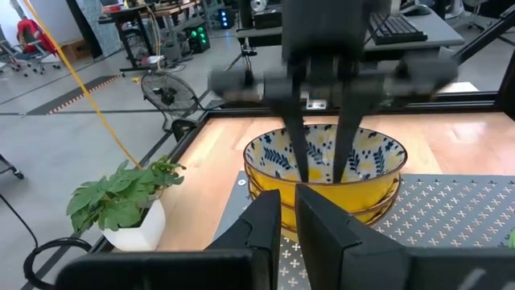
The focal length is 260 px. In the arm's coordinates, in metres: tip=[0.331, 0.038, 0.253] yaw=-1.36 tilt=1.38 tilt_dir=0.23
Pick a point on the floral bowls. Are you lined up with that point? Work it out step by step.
Floral bowls: at (324, 173)
Where the gripper would land if it went straight down: below the image
Error right in the image ≈ 0.041 m
Error up in the image ≈ 0.117 m
Image right, in the arm's axes = (cos(yaw), sin(yaw)) = (cos(-1.36), sin(-1.36)) = (0.209, -0.978)
Image up, in the arm's axes = (-sin(yaw), cos(yaw)) = (0.978, 0.209)
Move = error right × image right + error up × image up = 0.041 × (0.209, -0.978) + 0.117 × (0.978, 0.209) = (0.123, -0.016) m
Target = tip + move = (0.331, 0.038) + (0.123, -0.016) = (0.454, 0.022) m
Length of the move = √(0.123² + (-0.016)²) = 0.124 m
Lined up (within 0.02 m)? 0.124 ≥ 0.02, so no
